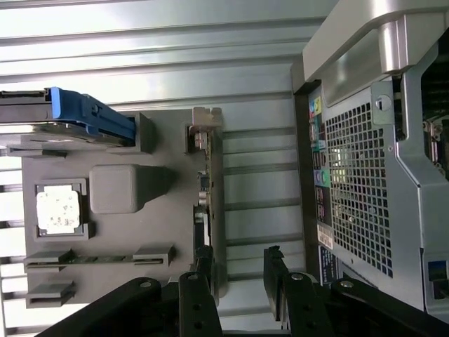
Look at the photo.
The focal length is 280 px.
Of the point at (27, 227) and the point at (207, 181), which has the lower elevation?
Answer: the point at (27, 227)
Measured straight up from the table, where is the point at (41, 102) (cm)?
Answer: about 15.5 cm
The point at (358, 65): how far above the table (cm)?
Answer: about 12.1 cm
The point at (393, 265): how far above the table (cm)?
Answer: about 13.9 cm
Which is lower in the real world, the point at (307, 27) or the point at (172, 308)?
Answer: the point at (307, 27)
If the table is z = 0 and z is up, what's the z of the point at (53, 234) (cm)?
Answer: about 1.5 cm
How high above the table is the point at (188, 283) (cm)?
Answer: about 20.3 cm
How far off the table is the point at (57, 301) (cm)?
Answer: about 2.4 cm
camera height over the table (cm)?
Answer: about 30.4 cm
